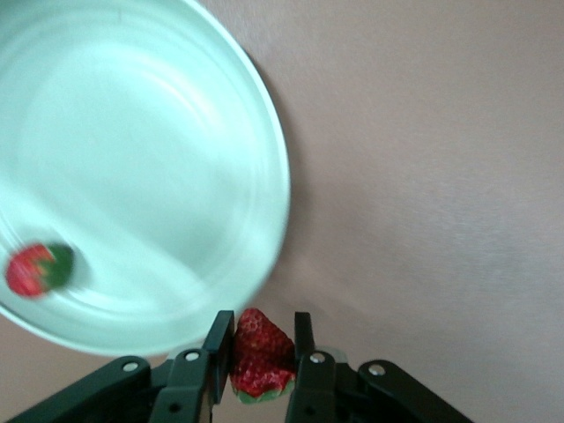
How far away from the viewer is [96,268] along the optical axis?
0.202 metres

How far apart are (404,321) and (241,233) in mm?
110

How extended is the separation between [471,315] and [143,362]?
0.585ft

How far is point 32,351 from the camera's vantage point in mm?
229

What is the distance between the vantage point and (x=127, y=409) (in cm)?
10.4

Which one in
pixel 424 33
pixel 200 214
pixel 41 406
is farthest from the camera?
pixel 200 214

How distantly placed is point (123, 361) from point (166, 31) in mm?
143

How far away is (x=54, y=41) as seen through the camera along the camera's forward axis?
0.549 feet

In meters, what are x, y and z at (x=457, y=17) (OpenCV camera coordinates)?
(0.080, -0.092, 0.157)

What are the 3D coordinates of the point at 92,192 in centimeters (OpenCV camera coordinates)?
(-10.8, -1.3, 19.0)

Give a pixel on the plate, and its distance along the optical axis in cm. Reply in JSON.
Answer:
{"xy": [151, 168], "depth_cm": 18.4}

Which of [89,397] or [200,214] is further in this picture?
[200,214]

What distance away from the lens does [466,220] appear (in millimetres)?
183

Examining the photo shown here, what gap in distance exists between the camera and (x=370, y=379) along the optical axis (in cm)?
10.5

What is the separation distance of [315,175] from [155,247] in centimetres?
9.9

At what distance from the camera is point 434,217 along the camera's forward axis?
0.184m

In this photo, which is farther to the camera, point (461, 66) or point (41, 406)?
point (461, 66)

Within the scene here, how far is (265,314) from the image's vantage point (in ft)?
0.681
